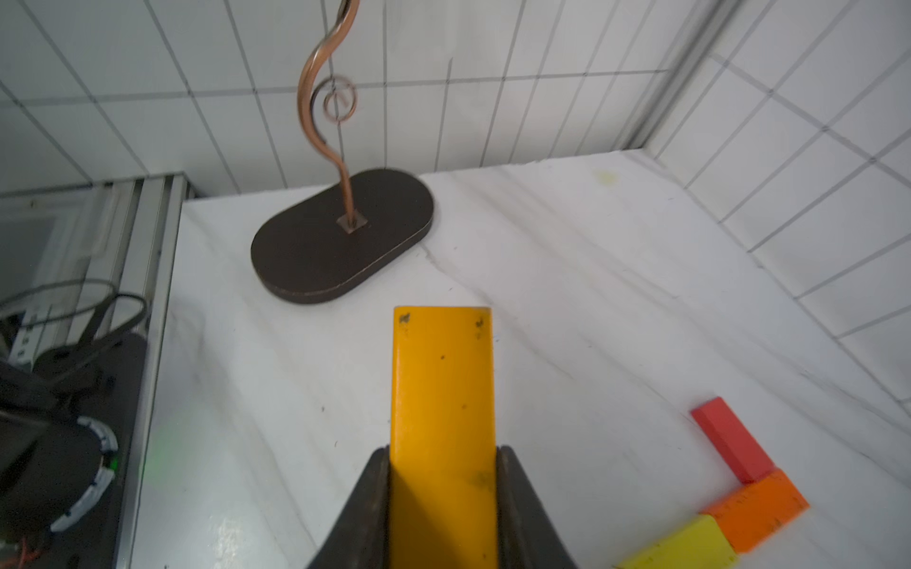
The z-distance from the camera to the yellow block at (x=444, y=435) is 8 cm.
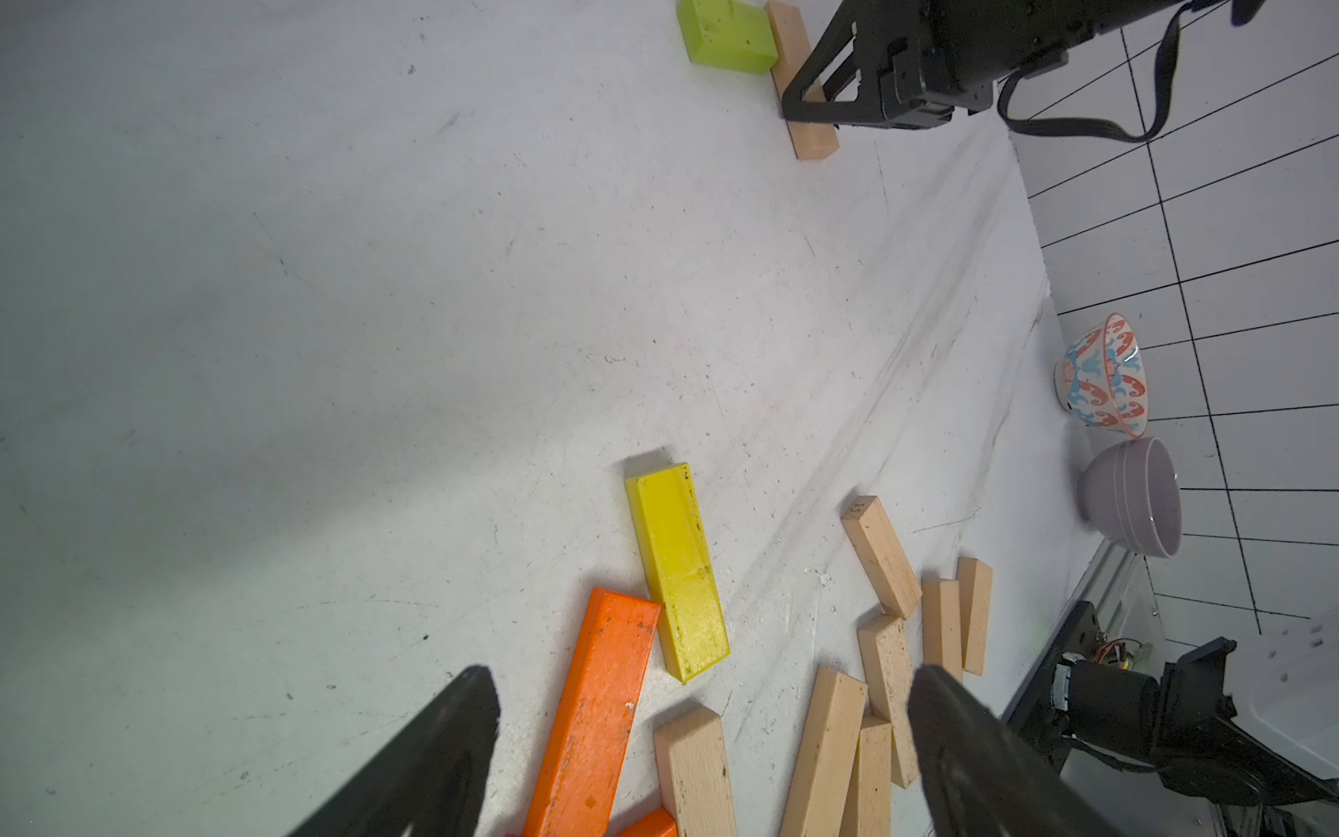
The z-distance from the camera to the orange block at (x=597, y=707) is 19 cm.
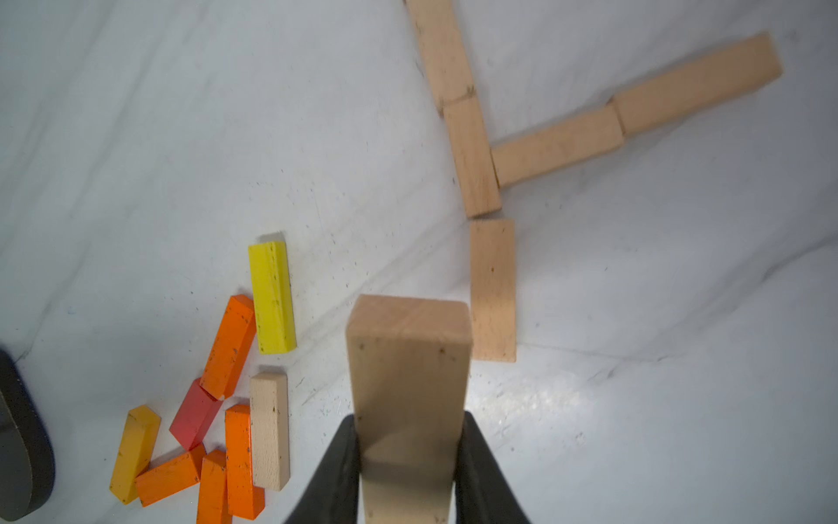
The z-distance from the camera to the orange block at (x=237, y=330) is 26 cm.
